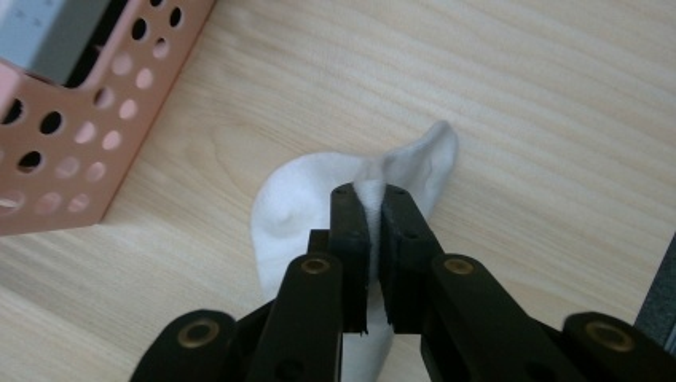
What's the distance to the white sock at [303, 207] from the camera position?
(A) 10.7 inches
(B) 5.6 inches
(B) 5.6 inches

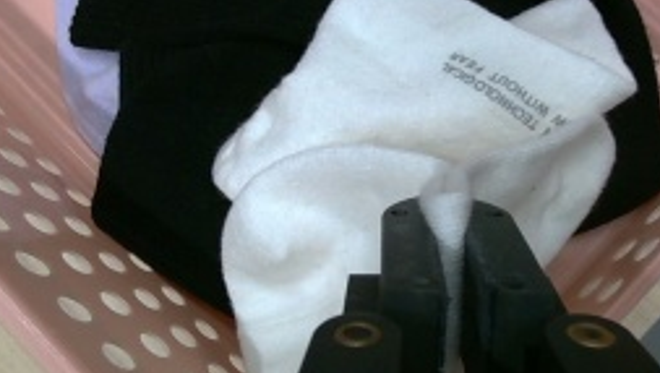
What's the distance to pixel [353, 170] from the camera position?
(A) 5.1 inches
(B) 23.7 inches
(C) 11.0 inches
(A) 5.1 inches

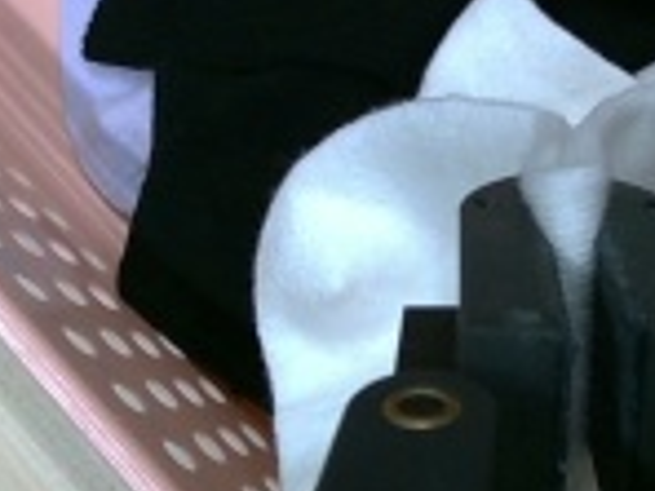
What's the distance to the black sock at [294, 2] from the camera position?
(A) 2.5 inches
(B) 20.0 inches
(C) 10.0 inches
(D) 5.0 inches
(C) 10.0 inches

